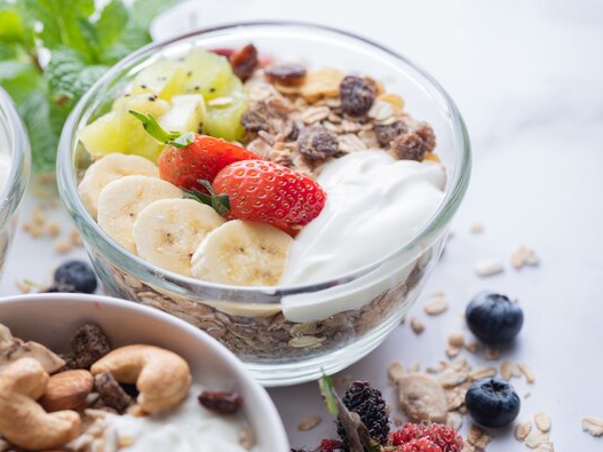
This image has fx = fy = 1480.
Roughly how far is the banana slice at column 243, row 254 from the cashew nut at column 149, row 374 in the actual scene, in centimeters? 7 cm
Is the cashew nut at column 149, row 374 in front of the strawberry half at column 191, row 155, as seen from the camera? yes
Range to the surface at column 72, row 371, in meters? 0.40 m
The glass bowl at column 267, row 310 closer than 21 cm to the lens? no
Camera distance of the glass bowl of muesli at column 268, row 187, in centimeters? 44 cm
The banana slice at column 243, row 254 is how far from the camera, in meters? 0.44 m
